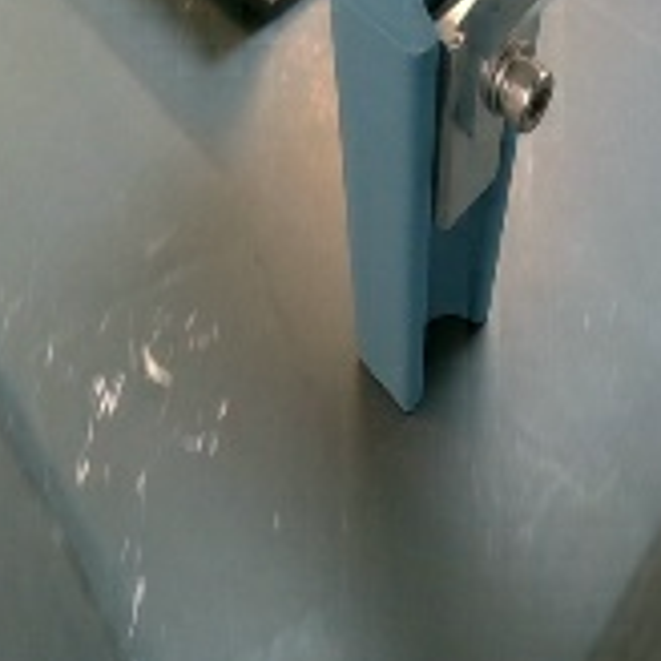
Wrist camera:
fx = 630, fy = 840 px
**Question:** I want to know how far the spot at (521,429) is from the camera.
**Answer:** 18.1 cm

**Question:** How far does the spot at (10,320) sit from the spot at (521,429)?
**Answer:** 16.5 cm

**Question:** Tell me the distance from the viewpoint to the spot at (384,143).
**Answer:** 13.0 cm

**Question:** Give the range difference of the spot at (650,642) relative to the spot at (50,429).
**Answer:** -5.5 cm

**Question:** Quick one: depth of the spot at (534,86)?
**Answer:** 11.2 cm

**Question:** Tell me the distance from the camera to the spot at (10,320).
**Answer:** 21.5 cm

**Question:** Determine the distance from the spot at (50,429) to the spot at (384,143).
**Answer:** 12.6 cm

